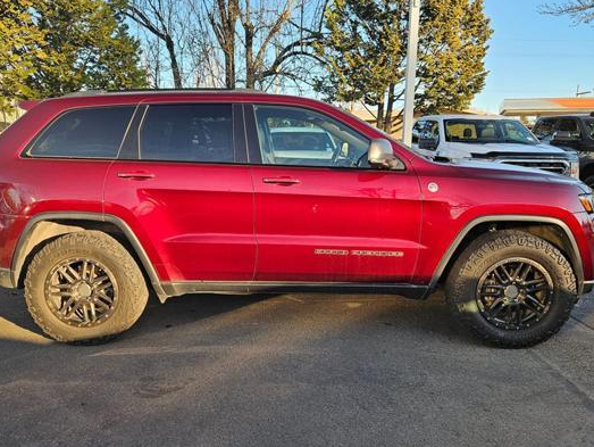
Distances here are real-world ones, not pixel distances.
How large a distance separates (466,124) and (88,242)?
7.94 m

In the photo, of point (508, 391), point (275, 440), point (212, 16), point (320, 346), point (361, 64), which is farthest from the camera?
point (361, 64)

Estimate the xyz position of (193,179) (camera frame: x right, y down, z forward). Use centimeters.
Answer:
(-76, -33, 356)

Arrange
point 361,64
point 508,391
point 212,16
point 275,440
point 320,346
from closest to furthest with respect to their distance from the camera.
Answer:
1. point 275,440
2. point 508,391
3. point 320,346
4. point 212,16
5. point 361,64

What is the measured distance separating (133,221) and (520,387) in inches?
114

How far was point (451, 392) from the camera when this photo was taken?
3.08m

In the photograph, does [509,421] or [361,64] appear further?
[361,64]

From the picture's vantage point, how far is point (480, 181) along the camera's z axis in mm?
3596

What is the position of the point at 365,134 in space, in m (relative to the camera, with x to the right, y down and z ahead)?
(0.51, -0.67, 3.66)

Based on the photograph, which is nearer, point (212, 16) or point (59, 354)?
point (59, 354)

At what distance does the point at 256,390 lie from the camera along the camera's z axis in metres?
3.07

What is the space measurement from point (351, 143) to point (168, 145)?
1385 millimetres

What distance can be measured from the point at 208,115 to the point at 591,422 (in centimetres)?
319

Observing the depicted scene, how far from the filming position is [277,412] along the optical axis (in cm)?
283

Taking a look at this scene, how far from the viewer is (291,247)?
11.8 feet

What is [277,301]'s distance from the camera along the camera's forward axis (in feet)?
15.5

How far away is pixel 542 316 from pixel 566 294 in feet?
0.78

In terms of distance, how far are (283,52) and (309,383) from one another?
12294 millimetres

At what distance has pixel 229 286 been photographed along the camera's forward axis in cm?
374

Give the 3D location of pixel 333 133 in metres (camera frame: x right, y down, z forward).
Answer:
(0.28, -0.68, 3.71)

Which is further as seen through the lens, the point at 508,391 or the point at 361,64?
the point at 361,64

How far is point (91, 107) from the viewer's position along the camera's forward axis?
3.74 meters

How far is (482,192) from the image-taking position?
141 inches
